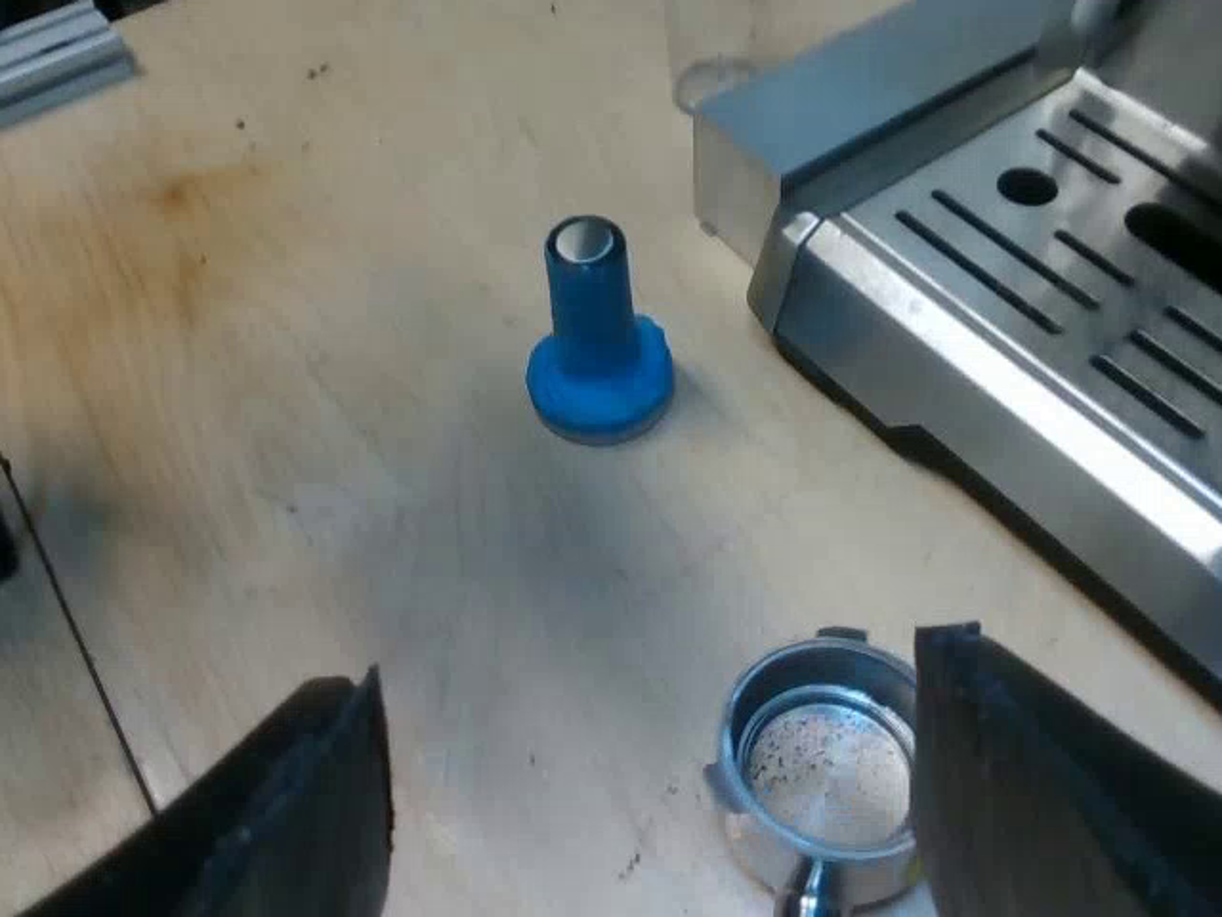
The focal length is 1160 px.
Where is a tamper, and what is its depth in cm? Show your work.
Position in the image: (600, 344)
Opposite edges: (599, 216), (599, 444)
Span in the image = 444 - 216 = 228 px
True span ≈ 7.6 cm
Depth = focal length * true span / span in the image = 1160 * 7.6 / 228 = 38.7 cm
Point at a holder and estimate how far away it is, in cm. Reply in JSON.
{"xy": [823, 767], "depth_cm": 31.7}
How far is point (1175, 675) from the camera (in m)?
0.334
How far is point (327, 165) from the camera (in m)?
0.496
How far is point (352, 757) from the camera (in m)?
0.102
